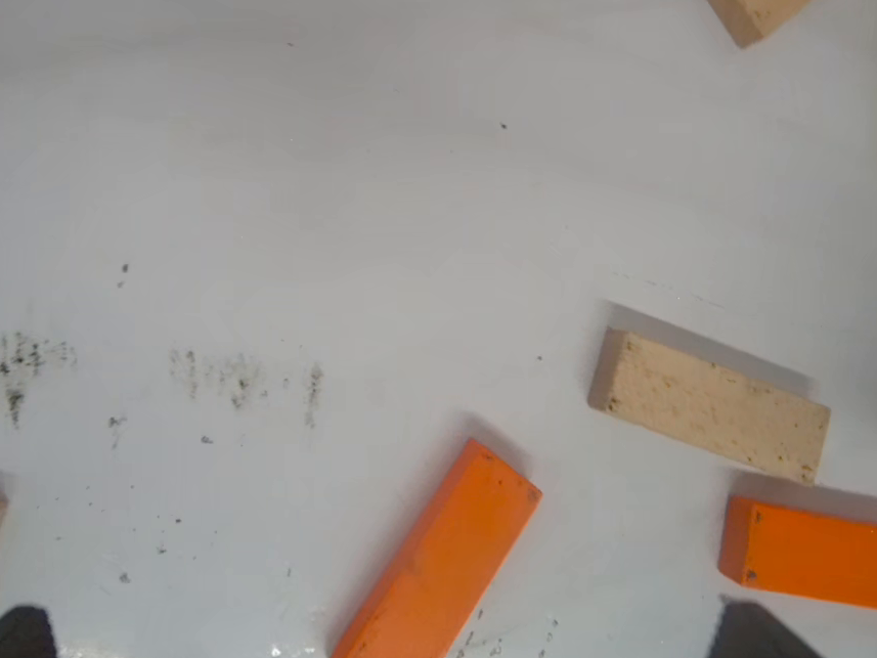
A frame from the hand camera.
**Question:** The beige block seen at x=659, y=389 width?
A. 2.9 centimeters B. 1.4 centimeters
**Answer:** A

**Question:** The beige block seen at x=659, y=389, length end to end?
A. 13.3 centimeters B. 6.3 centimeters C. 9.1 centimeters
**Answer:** C

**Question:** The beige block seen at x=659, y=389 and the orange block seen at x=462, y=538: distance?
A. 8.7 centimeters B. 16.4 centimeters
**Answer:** A

